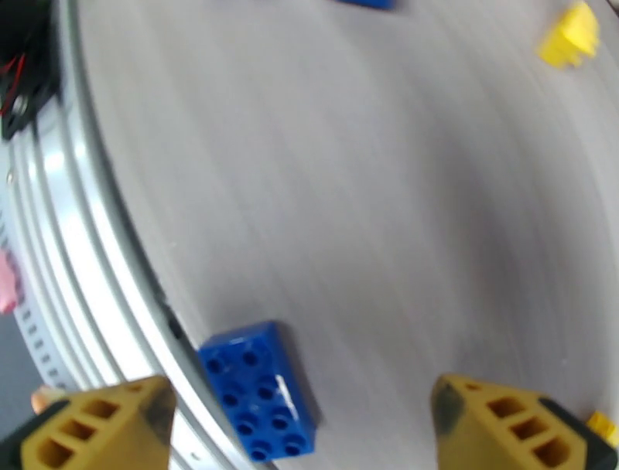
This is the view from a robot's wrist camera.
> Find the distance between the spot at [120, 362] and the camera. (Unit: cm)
Approximately 14.5 cm.
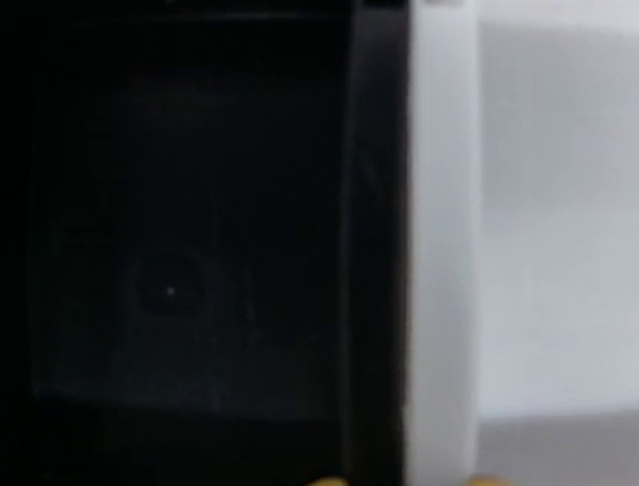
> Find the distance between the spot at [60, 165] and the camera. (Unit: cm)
Approximately 17.3 cm.
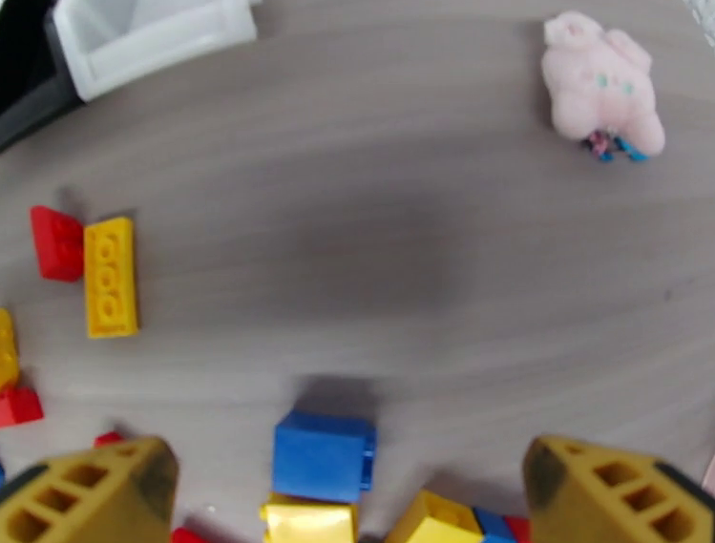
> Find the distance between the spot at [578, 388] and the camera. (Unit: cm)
Approximately 17.4 cm.
